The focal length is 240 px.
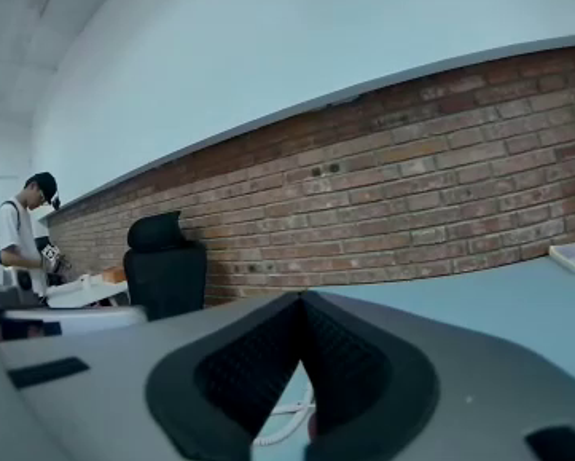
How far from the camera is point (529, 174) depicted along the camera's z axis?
538mm

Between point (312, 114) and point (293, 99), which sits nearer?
point (293, 99)

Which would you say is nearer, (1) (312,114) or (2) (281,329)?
(2) (281,329)

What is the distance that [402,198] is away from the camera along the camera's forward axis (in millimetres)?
749

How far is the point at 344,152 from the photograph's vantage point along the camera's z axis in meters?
0.801

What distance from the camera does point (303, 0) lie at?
0.599 meters

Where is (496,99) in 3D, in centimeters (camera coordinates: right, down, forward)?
(66.7, -38.5, 52.8)

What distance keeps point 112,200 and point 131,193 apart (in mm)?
325

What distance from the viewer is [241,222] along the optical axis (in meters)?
1.076

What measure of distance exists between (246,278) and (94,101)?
1722 mm

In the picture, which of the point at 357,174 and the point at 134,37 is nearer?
the point at 357,174

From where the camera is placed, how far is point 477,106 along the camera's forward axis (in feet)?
1.847

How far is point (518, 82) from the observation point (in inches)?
18.66

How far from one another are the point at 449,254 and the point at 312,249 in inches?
19.45

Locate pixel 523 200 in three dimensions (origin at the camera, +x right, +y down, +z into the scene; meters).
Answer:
(0.747, -0.058, 0.566)

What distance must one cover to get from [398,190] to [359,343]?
2.558ft

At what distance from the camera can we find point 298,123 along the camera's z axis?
852 millimetres
